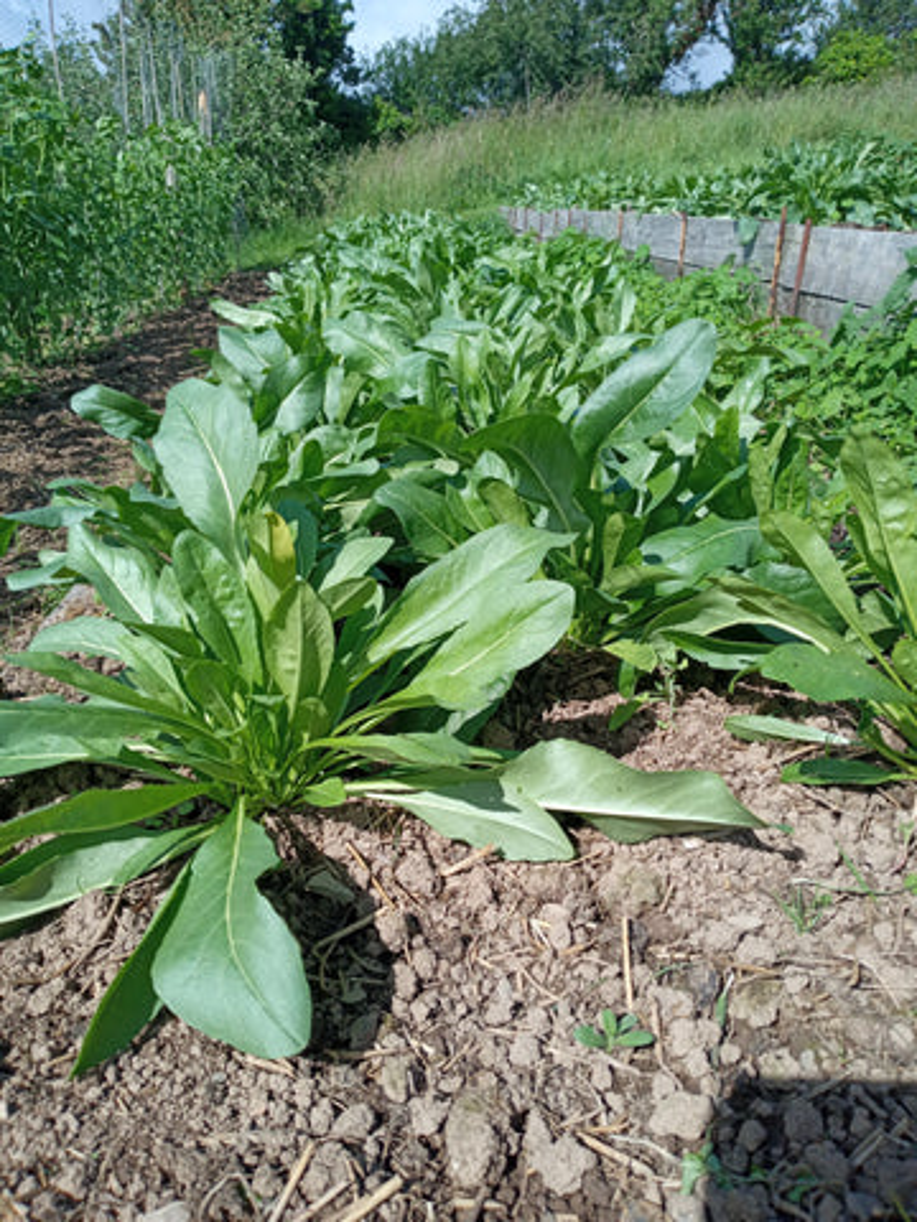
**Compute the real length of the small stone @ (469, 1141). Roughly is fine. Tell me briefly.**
Looks like 5 cm.

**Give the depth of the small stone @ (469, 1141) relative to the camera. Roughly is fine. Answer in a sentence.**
It's about 69 cm away.

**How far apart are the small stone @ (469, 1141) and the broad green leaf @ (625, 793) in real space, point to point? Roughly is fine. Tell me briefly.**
About 23 cm.

